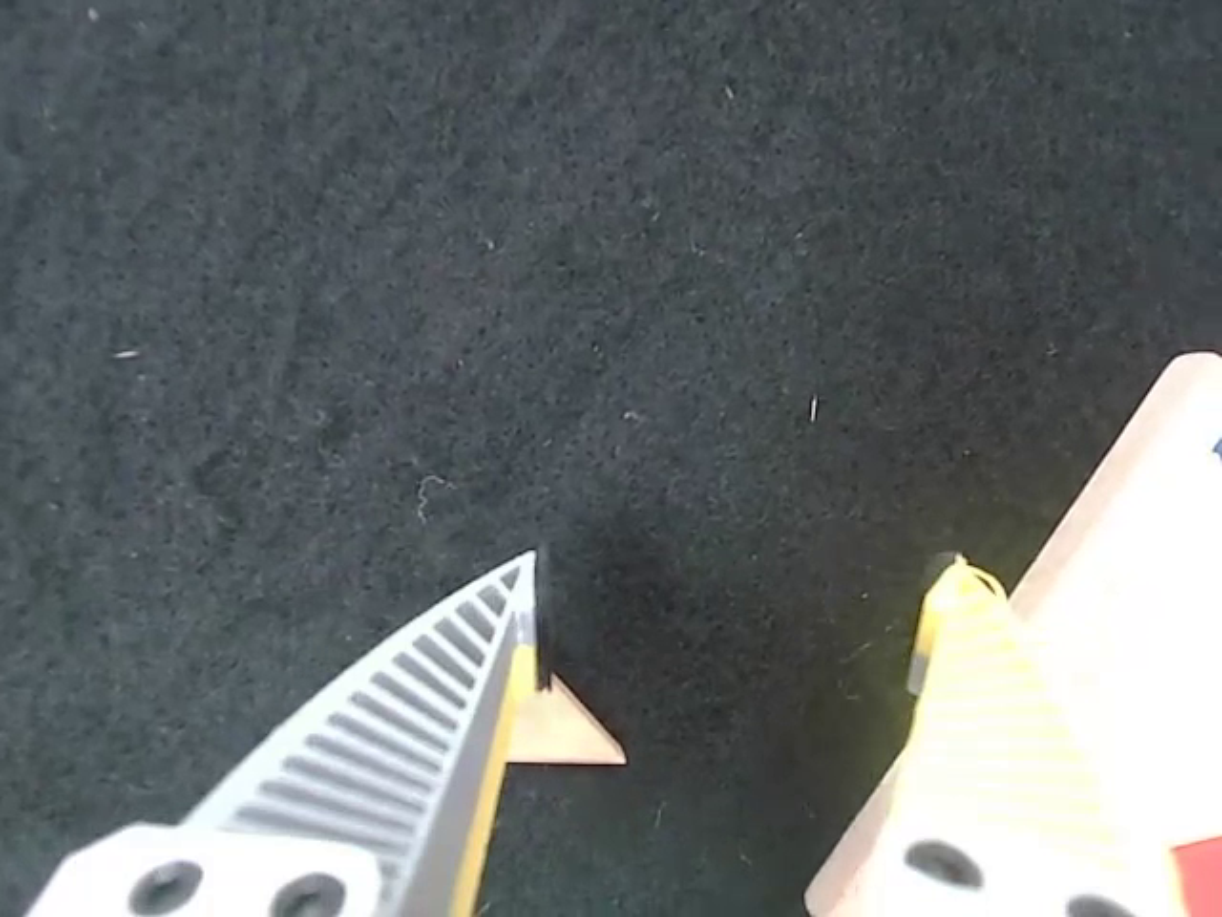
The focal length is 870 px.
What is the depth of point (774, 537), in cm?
15.1
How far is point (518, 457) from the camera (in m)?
0.145
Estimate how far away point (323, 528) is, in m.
0.142
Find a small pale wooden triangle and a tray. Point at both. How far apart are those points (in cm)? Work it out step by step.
Small pale wooden triangle: pixel (569, 728), depth ≈ 14.5 cm
Tray: pixel (1146, 554), depth ≈ 15.5 cm
Gap across the image ≈ 10.6 cm
Depth gap = 15.5 - 14.5 = 1.0 cm
Total distance = √(gap across the image² + depth gap²) = √(10.6² + 1.0²) = 10.6 cm
